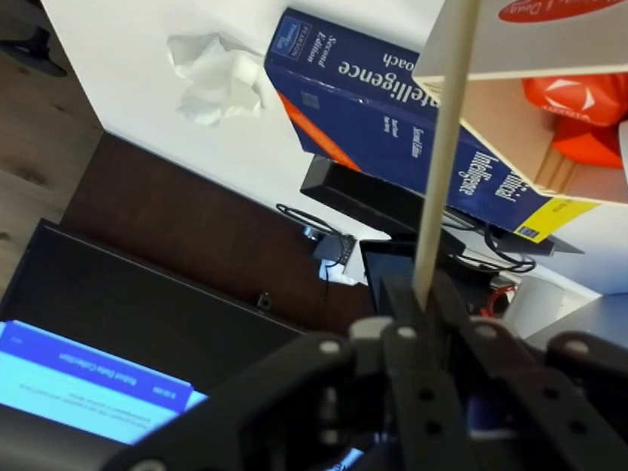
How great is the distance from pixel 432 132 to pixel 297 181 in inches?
26.83

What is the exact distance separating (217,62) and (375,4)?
206 mm

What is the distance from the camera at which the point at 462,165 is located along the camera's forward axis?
408mm

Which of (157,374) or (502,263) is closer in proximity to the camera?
(502,263)

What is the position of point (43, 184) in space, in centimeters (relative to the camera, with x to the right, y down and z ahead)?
(-89.5, -16.7, 182.4)

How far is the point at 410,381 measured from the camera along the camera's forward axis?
0.100 m

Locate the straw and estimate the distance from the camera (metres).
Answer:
(447, 135), 0.146 metres

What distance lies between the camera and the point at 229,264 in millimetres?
1658

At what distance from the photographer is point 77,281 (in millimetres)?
1439

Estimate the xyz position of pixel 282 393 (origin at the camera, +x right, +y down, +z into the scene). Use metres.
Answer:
(-0.006, 0.030, 0.103)

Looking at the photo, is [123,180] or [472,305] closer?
[472,305]

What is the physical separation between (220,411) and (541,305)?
939mm

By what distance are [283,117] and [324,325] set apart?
116.5 centimetres

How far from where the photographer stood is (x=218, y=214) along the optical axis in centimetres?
165.7

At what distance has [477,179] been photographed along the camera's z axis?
16.68 inches

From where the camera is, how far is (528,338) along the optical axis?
93.1 centimetres

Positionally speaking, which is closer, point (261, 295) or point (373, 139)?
point (373, 139)

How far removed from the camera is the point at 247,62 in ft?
1.638
